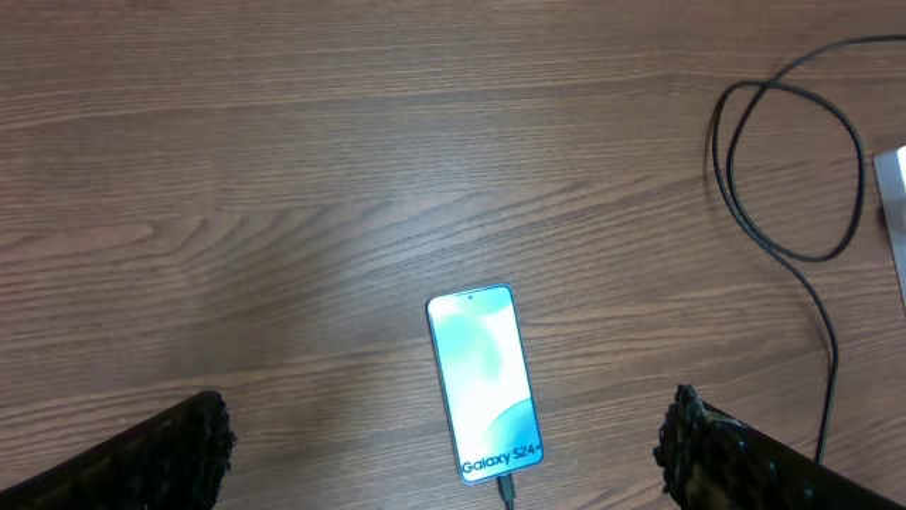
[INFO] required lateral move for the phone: Right.
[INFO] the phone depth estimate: 0.392 m.
